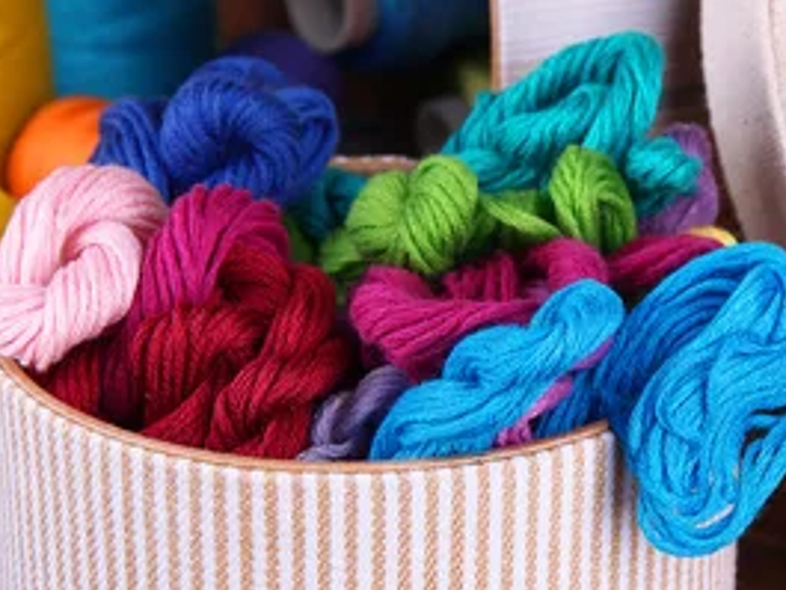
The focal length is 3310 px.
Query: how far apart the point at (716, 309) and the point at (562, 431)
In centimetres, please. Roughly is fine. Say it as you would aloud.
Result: three centimetres
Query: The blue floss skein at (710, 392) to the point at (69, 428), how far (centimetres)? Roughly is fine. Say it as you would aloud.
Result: ten centimetres
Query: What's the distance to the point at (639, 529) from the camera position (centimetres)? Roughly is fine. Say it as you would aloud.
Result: fifty-two centimetres
